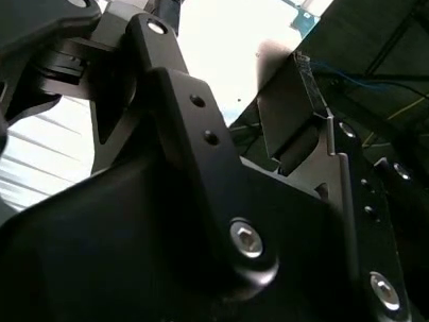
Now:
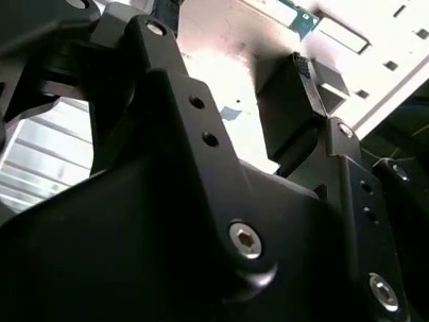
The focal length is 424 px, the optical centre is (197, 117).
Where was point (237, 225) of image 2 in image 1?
on the gripper
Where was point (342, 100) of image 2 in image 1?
hidden
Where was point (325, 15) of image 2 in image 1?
out of view
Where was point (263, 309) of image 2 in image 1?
on the gripper
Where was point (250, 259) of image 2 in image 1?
on the gripper
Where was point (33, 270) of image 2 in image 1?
on the gripper
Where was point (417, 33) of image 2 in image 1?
out of view
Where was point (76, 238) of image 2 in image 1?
on the gripper
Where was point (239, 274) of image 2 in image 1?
on the gripper
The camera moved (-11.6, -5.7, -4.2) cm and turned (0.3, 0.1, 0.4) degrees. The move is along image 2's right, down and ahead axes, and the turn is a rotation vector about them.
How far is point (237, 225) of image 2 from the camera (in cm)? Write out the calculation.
Same point in image 1: it moves with the camera, so can't triangulate
Depth ~ 6.9 cm
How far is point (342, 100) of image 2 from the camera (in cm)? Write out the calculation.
Same point in image 1: hidden, so can't triangulate
Depth ~ 38.2 cm
